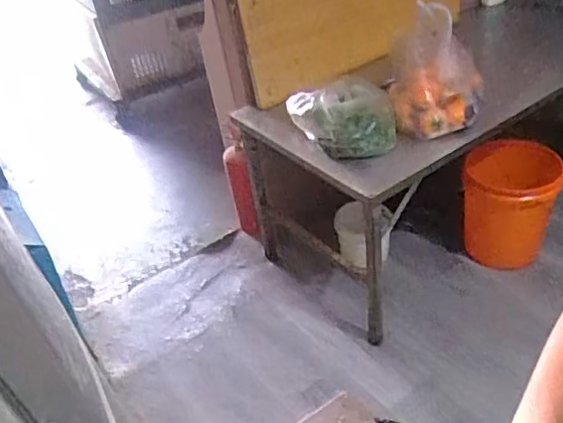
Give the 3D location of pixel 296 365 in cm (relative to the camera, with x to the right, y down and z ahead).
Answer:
(4.0, 40.9, 152.8)

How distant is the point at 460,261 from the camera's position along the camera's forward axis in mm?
1708

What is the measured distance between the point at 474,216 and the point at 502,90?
1.085 feet

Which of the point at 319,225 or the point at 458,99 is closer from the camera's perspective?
the point at 458,99

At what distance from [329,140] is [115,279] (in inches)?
34.53

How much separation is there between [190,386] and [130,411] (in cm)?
15.7

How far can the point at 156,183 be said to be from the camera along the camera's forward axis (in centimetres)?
209.2

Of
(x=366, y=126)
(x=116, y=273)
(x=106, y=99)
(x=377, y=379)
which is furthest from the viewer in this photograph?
(x=106, y=99)

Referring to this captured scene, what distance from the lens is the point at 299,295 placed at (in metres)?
1.719

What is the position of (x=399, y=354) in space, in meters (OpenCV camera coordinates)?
(0.303, 0.368, 1.464)

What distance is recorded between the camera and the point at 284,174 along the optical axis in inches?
59.72

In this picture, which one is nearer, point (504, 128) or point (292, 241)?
point (504, 128)

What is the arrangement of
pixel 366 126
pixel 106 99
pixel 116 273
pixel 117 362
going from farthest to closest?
pixel 106 99, pixel 116 273, pixel 117 362, pixel 366 126

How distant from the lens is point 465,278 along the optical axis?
160.6cm

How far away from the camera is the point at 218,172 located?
209.6 centimetres

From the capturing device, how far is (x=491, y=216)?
5.044 ft

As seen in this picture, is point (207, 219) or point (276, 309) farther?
point (207, 219)

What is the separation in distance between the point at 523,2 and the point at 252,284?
115.1 centimetres

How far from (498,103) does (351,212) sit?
466 millimetres

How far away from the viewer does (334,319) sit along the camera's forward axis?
163.4 cm

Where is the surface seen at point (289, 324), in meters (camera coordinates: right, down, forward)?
(0.023, 0.320, 1.644)

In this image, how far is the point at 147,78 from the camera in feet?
7.566

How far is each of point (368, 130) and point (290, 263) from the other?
585 millimetres
